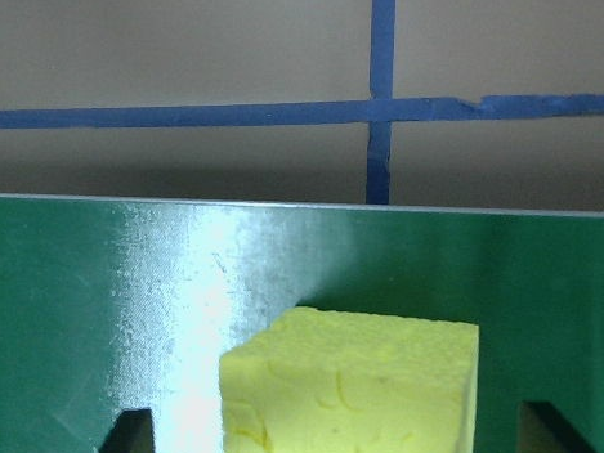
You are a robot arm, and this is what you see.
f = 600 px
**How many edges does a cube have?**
A cube has 12 edges.

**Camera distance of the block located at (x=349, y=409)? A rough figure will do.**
144 mm

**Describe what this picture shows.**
A worn yellow-green block sits on a shiny green surface, with crossing blue lines on a greyish surface beyond it and dark gripper tips at the lower edges.

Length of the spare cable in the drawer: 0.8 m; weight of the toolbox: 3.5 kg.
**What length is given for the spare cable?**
The spare cable is given as 0.8 m long.

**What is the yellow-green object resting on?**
A shiny green surface.

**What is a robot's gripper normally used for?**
It is used for grasping and holding objects so they can be moved.

